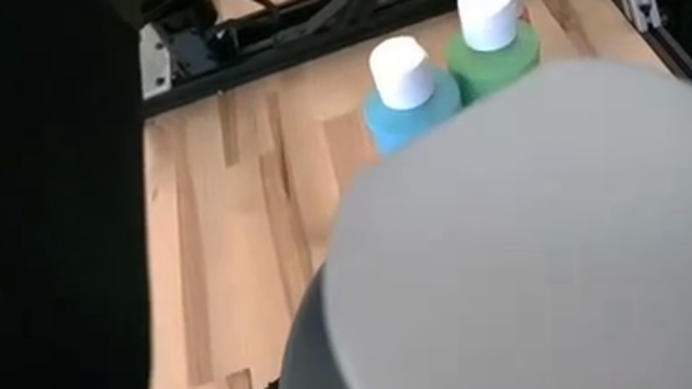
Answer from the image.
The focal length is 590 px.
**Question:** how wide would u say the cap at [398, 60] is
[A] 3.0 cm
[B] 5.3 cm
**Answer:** [A]

